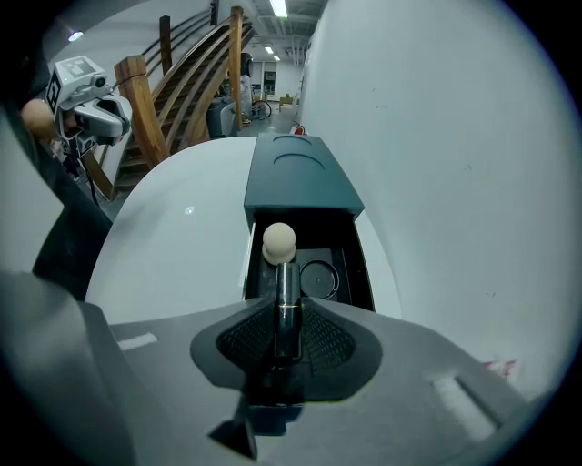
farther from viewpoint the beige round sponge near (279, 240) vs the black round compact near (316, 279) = the black round compact
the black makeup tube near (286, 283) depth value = 120 mm
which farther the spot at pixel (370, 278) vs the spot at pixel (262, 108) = the spot at pixel (262, 108)
